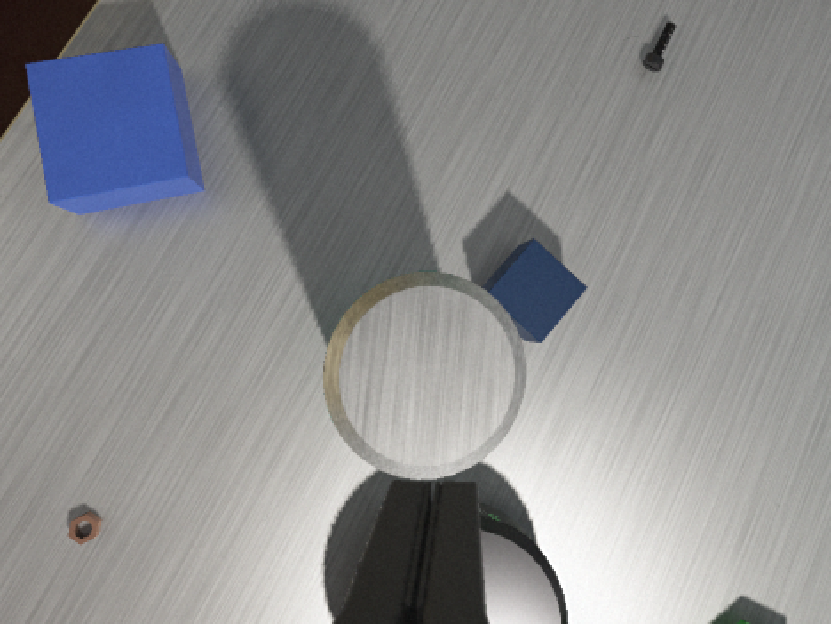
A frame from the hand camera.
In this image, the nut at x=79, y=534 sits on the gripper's left.
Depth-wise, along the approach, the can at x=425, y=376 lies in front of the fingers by seven centimetres.
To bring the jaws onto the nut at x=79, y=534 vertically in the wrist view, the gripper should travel eleven centimetres down.
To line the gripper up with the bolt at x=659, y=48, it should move nine centimetres right and seven centimetres up.
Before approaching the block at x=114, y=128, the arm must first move fourteen centimetres left and four centimetres up.
